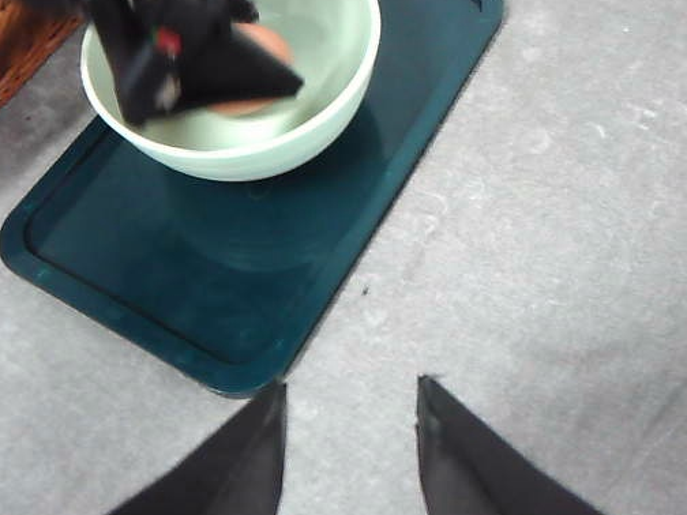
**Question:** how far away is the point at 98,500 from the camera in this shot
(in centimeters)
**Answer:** 25.6 centimetres

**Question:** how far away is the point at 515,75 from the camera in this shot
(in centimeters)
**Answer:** 32.8 centimetres

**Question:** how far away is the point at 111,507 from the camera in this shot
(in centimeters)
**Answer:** 25.4 centimetres

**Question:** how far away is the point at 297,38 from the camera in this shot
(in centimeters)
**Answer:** 32.3 centimetres

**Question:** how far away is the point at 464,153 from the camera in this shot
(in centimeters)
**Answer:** 31.1 centimetres

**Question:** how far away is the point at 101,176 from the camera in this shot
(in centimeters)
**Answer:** 31.9 centimetres

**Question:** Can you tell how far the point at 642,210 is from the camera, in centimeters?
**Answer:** 29.0 centimetres

